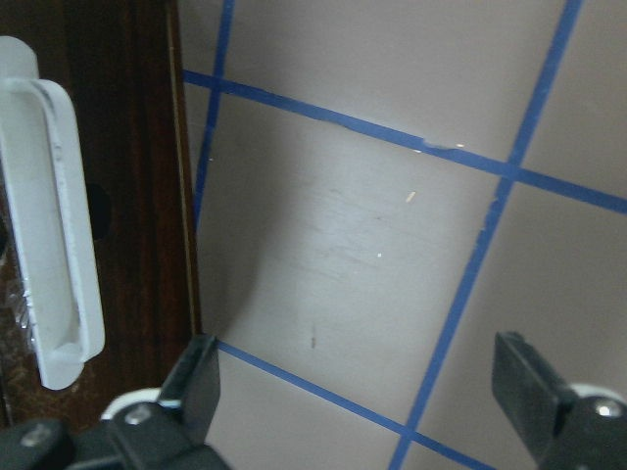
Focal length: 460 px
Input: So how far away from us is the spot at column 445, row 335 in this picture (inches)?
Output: Depth: 14.3 inches.
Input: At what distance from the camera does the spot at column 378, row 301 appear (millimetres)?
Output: About 376 millimetres from the camera.
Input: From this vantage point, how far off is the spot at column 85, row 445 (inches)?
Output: The spot at column 85, row 445 sits about 3.9 inches away.
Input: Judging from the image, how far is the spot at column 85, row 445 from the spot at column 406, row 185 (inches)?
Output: Just about 11.2 inches.
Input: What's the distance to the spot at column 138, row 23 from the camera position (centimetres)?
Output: Somewhere near 32.9 centimetres.
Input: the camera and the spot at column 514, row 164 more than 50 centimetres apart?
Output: No.
